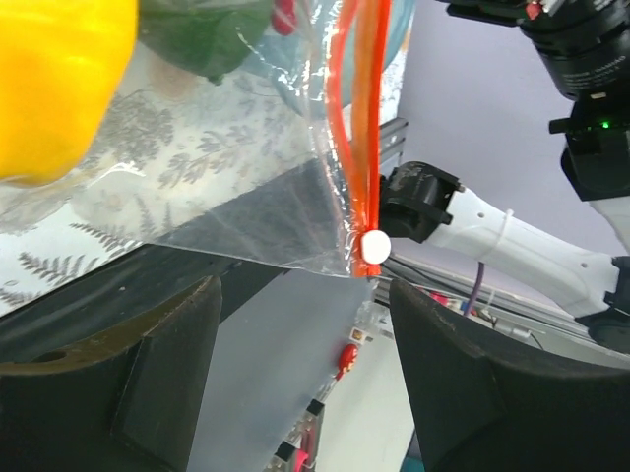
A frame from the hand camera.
Please say if the pepper at (66, 49) is on the left or right of the tool.
Answer: left
How far must I push the gripper forward so the fingertips line up with the pepper at (66, 49) in centimetres? Number only.
Answer: 2.2
